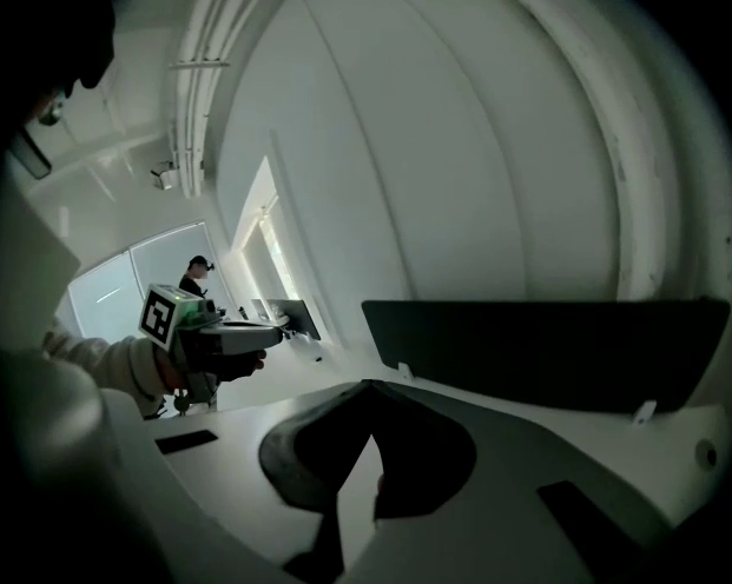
The camera sees point [245, 200] at a depth of 1114 millimetres.
The camera sees point [462, 237] at a depth of 358 millimetres.
The camera sees point [314, 193] at a depth of 612 millimetres.
